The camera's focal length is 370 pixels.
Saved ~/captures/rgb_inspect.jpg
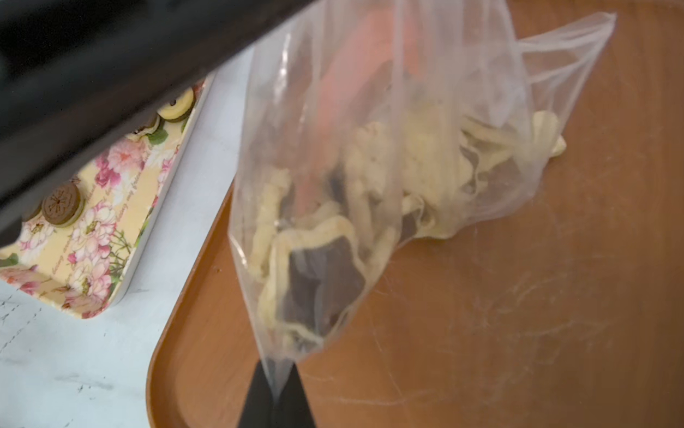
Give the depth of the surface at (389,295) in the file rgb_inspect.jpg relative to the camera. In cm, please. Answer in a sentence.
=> Looking through the camera, the surface at (389,295) in the file rgb_inspect.jpg is about 19.4 centimetres away.
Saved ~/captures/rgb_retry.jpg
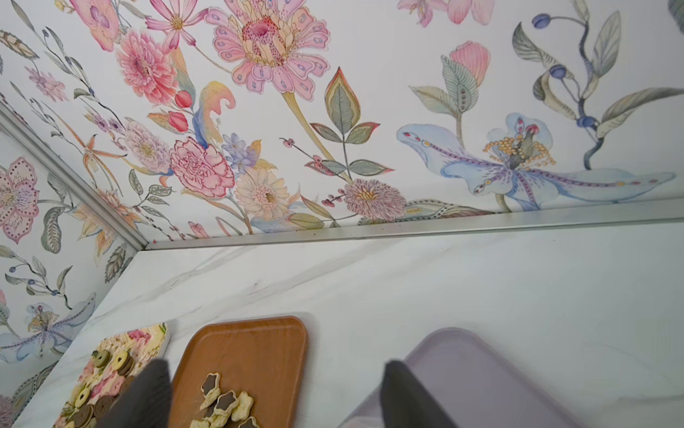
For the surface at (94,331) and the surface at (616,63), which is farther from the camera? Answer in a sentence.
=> Between the surface at (616,63) and the surface at (94,331), the one that lies farther from the camera is the surface at (94,331).
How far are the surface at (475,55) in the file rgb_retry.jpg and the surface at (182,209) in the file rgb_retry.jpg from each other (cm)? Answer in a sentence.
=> In the real scene, the surface at (475,55) in the file rgb_retry.jpg and the surface at (182,209) in the file rgb_retry.jpg are separated by 60.2 centimetres, point to point.
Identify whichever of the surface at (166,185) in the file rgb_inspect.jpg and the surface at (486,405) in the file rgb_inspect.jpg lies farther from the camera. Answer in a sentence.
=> Measured from the camera, the farther of the surface at (166,185) in the file rgb_inspect.jpg and the surface at (486,405) in the file rgb_inspect.jpg is the surface at (166,185) in the file rgb_inspect.jpg.
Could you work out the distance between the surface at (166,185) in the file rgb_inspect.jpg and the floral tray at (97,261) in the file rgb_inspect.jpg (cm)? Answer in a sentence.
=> In the real scene, the surface at (166,185) in the file rgb_inspect.jpg and the floral tray at (97,261) in the file rgb_inspect.jpg are separated by 6.7 centimetres, point to point.
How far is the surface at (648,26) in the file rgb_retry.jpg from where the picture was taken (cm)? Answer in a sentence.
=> The photo places the surface at (648,26) in the file rgb_retry.jpg at a depth of 31.5 centimetres.
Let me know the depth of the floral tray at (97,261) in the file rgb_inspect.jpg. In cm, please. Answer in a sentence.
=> Seen from the camera, the floral tray at (97,261) in the file rgb_inspect.jpg lies at a depth of 22.4 centimetres.
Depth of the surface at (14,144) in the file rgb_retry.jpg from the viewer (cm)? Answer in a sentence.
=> Judging by eye, the surface at (14,144) in the file rgb_retry.jpg is 70.6 centimetres from the camera.
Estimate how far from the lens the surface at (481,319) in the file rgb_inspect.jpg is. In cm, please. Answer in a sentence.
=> In camera coordinates, the surface at (481,319) in the file rgb_inspect.jpg has a depth of 18.7 centimetres.
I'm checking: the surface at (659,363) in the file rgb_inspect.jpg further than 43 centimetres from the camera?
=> No.
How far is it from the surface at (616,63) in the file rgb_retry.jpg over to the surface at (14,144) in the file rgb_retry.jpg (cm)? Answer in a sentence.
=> Measured in 3D, the distance from the surface at (616,63) in the file rgb_retry.jpg to the surface at (14,144) in the file rgb_retry.jpg is 103.6 centimetres.
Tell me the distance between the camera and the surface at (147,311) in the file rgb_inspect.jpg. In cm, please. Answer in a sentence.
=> The distance from the camera to the surface at (147,311) in the file rgb_inspect.jpg comes out to 21.2 centimetres.
